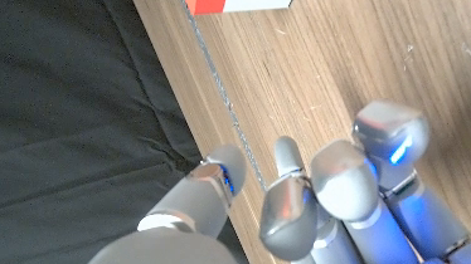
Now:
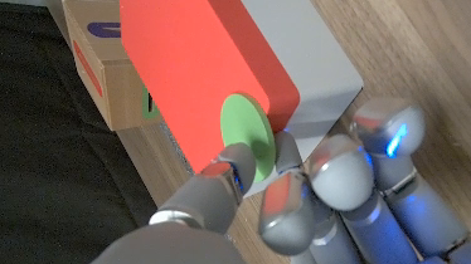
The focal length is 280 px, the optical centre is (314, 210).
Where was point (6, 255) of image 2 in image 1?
[17, 93]
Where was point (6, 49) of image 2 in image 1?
out of view
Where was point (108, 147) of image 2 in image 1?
out of view
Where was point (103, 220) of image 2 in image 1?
[111, 77]
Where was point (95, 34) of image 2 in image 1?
out of view
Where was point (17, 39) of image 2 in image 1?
out of view
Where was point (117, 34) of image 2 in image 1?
out of view
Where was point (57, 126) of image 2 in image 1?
out of view
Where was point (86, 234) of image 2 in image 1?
[94, 88]
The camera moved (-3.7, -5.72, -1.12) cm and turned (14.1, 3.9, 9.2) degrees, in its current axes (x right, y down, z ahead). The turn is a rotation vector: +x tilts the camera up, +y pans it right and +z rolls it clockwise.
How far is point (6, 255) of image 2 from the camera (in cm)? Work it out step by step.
In image 1: (17, 93)
Lens distortion: small, but non-square pixels can throw off triangulation
Estimated depth ≈ 51.6 cm
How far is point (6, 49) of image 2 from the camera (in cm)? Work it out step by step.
In image 1: out of view, so can't triangulate
Estimated depth ≈ 64.1 cm
